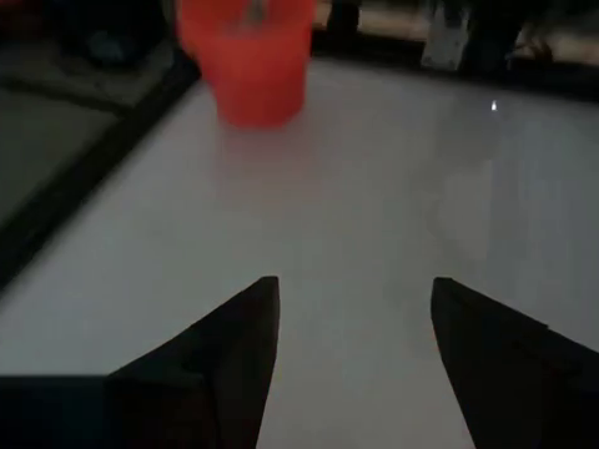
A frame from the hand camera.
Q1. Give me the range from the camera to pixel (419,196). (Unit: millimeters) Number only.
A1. 401

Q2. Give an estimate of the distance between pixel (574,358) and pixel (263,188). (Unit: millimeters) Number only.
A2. 373

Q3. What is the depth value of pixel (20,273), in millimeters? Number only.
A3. 371

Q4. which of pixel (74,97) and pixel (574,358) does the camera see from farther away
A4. pixel (74,97)

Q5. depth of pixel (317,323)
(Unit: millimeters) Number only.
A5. 321

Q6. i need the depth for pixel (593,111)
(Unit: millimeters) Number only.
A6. 475

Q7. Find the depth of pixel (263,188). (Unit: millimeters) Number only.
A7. 421

